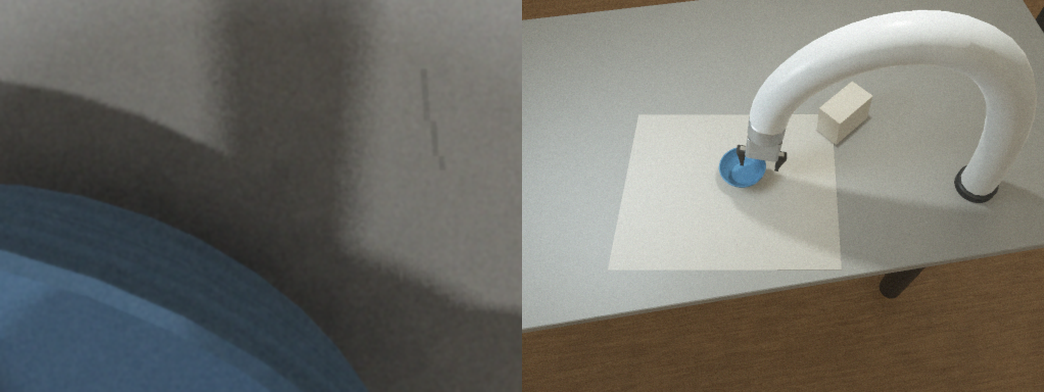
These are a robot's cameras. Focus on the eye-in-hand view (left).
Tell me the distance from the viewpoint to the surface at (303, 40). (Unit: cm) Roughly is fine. 12 cm
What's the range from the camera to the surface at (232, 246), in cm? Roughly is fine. 14 cm
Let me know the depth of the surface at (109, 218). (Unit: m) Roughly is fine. 0.11 m
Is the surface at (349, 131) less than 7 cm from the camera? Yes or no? no
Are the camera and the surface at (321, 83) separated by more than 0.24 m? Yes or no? no
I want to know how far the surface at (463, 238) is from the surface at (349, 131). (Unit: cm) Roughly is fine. 2 cm
